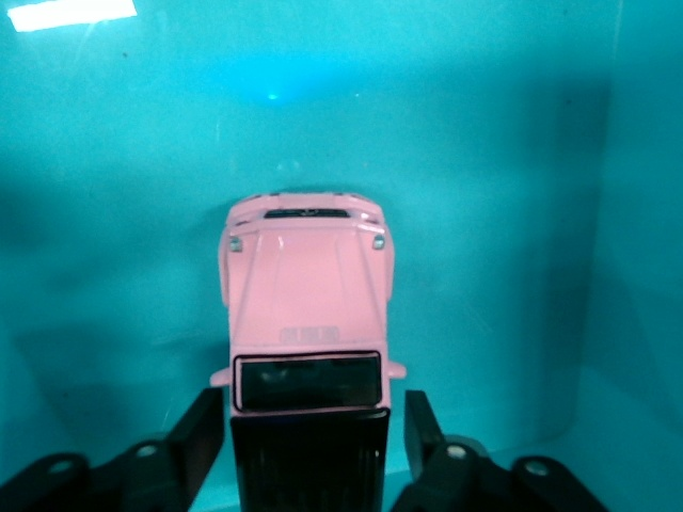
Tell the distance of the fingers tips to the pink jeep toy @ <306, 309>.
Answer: 6.4 centimeters.
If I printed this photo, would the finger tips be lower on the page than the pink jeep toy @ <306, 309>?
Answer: Yes.
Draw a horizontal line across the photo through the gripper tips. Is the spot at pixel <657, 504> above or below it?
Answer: Below.
